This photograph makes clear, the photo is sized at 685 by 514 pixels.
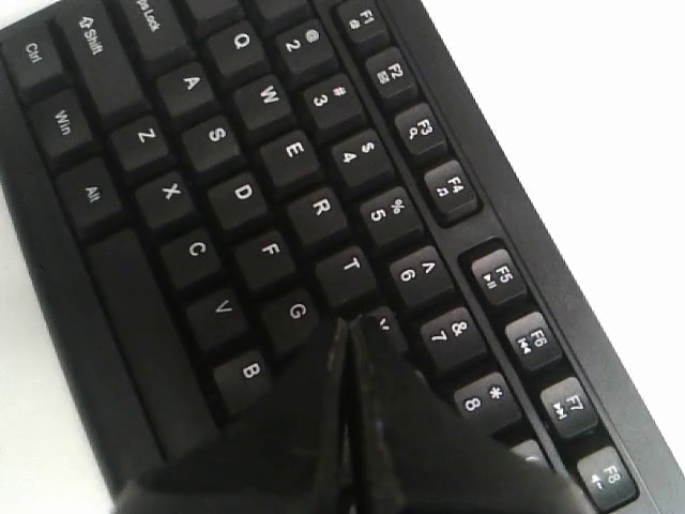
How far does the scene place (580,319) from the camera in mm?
146

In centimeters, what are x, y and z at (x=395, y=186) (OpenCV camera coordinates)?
(1.6, -1.4, 15.4)

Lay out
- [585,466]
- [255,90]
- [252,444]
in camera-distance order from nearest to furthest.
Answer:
[252,444]
[585,466]
[255,90]

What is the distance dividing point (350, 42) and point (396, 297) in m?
0.077

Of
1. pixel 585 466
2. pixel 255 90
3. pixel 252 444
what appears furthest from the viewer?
pixel 255 90

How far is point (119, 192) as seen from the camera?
0.514 ft

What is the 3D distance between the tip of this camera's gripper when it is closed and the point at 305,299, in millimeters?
35

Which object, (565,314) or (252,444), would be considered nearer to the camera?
(252,444)

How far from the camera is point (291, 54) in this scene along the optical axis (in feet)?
0.521

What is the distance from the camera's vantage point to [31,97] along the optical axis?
0.164 metres

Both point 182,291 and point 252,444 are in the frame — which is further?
point 182,291

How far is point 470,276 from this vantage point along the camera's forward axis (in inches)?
5.84

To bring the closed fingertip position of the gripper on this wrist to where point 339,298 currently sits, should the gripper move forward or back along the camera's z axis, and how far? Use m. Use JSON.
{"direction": "forward", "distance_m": 0.028}

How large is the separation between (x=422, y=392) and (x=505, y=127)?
12.0 cm

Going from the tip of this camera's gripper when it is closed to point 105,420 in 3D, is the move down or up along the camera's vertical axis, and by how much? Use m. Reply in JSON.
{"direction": "down", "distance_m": 0.018}

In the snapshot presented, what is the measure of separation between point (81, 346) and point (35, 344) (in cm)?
2.6

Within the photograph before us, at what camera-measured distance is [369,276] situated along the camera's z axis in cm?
14.9

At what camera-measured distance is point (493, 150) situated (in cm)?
15.5

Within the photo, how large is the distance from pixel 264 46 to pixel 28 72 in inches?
2.89

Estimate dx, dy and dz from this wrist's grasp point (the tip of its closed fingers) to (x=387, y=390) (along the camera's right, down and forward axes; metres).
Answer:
(0.006, -0.010, -0.038)

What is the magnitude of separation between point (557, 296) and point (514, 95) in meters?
0.071

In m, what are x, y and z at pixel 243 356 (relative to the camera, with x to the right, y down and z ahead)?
(-0.027, 0.034, 0.148)

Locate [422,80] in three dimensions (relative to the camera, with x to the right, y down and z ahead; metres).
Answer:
(0.024, -0.046, 0.157)

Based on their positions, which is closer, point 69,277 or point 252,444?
point 252,444

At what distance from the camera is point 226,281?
152 millimetres

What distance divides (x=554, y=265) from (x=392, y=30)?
84 mm

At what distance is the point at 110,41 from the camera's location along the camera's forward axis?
0.163 metres
